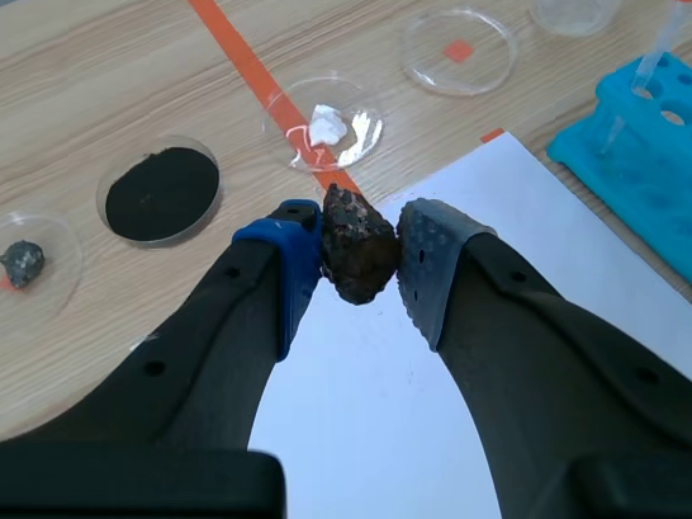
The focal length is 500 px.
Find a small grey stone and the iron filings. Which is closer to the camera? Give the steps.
Small grey stone: pixel (19, 260), depth ≈ 32.3 cm
Iron filings: pixel (162, 189), depth ≈ 35.7 cm
Comparison: 32.3 < 35.7
Closer: small grey stone
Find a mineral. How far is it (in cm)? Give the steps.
Pixel: (356, 251)
Endpoints: (361, 196), (361, 303)
Size in pixels = 303 - 196 = 107 px
Real size ≈ 3.2 cm
Distance = focal length * real size / size in pixels = 500 * 3.2 / 107 = 15.0 cm
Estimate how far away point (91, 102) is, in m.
0.408
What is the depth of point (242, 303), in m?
0.095
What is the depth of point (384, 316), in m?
0.302
